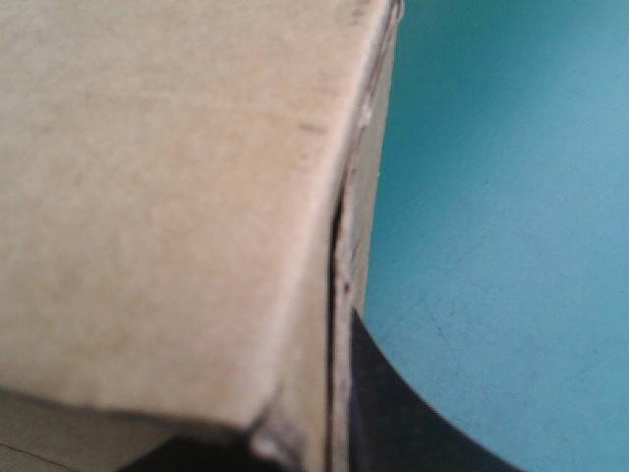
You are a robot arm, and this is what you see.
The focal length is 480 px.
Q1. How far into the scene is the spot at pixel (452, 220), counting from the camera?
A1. About 11.3 inches

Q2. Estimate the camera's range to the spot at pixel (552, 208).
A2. About 11.3 inches

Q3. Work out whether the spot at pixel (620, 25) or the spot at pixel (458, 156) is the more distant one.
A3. The spot at pixel (620, 25)

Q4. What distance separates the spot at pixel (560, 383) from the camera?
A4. About 9.5 inches

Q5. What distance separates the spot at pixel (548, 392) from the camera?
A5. About 9.4 inches

